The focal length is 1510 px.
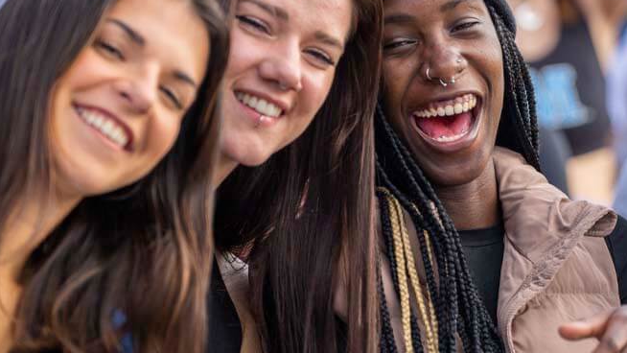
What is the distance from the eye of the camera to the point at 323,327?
2941 mm

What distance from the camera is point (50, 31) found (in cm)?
235

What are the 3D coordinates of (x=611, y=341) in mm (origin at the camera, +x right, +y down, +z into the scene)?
(523, 291, 2643)

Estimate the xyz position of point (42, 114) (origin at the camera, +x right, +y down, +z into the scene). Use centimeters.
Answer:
(-41, -9, 233)

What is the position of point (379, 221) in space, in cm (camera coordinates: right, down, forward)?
(13, 9, 306)

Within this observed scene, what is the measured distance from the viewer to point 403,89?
123 inches

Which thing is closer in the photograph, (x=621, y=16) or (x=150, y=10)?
(x=150, y=10)

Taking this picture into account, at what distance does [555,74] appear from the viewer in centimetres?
541

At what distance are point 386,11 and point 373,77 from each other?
0.17 m

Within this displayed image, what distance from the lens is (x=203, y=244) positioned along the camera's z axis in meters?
2.66

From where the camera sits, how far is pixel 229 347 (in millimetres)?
2973

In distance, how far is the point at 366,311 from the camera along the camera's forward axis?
9.48 ft

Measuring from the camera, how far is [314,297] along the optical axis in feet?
9.64

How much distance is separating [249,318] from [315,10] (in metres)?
0.65

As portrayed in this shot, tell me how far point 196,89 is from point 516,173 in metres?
0.96

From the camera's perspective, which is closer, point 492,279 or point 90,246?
point 90,246

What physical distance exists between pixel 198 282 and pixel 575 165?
3062 mm

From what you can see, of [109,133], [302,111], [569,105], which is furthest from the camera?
[569,105]

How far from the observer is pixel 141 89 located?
7.93ft

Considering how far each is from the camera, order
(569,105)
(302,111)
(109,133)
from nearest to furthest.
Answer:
(109,133), (302,111), (569,105)

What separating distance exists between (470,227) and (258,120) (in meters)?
0.59

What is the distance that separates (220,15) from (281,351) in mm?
767
